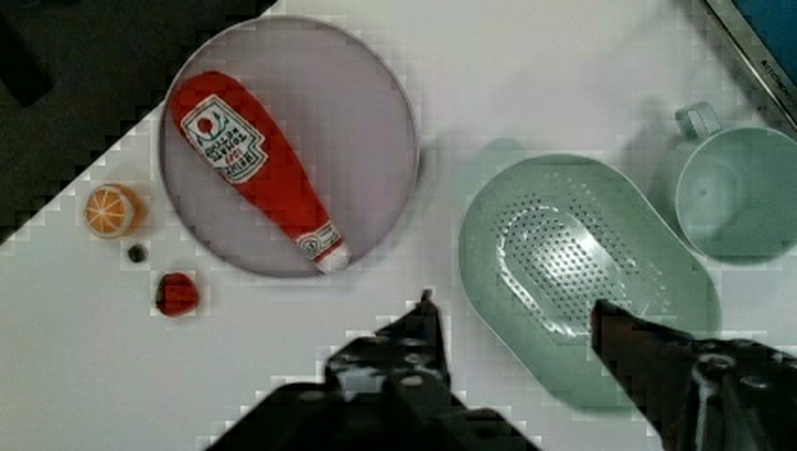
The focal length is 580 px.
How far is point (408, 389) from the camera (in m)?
0.106
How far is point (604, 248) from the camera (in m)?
0.538
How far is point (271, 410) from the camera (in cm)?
10.0
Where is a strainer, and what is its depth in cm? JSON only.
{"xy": [583, 273], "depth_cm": 54.2}
